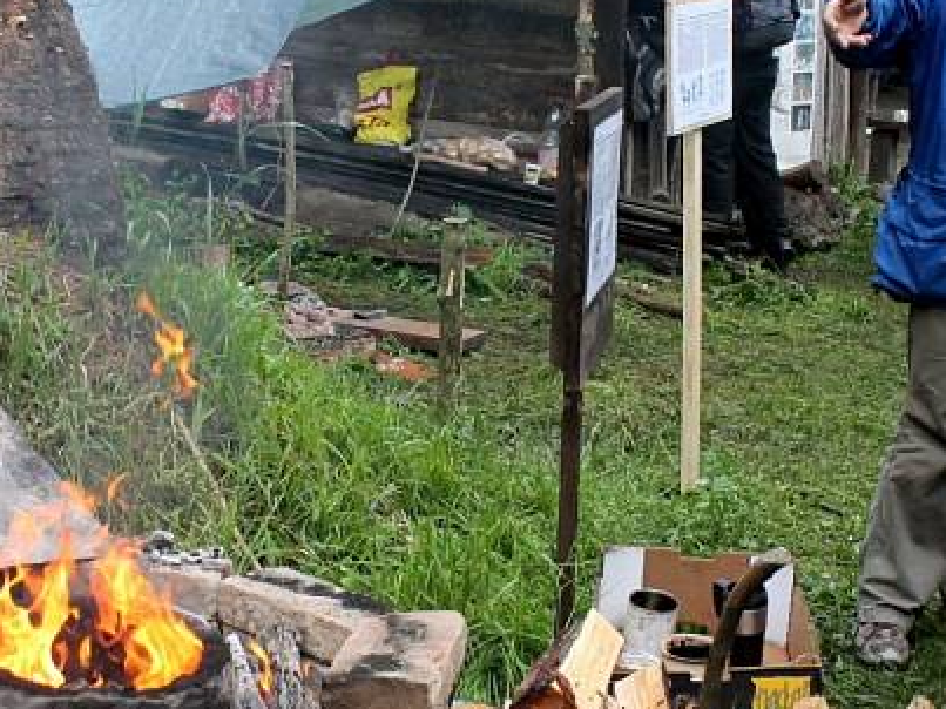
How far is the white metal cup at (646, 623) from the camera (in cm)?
392.8
